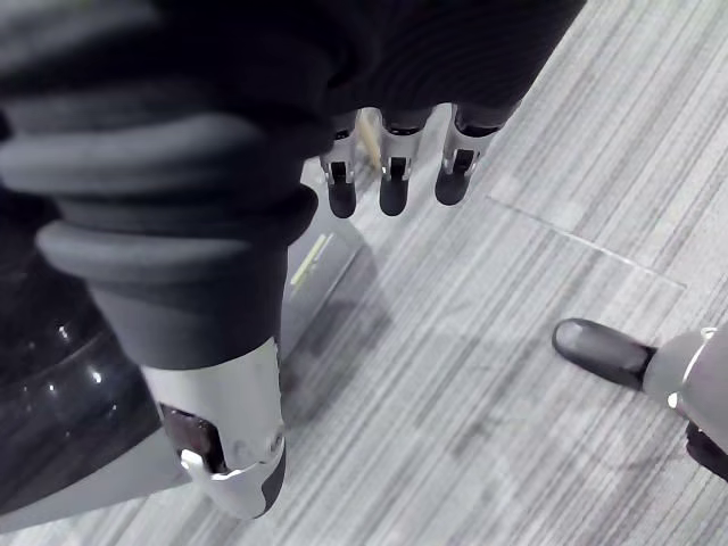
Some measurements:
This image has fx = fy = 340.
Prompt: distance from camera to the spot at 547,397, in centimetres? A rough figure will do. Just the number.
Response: 49

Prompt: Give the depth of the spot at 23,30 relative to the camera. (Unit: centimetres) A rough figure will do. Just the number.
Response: 3

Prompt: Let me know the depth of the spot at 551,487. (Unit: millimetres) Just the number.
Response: 466

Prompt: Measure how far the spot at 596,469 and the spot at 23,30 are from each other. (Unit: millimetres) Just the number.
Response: 616

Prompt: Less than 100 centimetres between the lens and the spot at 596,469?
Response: yes

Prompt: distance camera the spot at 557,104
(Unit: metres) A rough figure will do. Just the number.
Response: 0.59

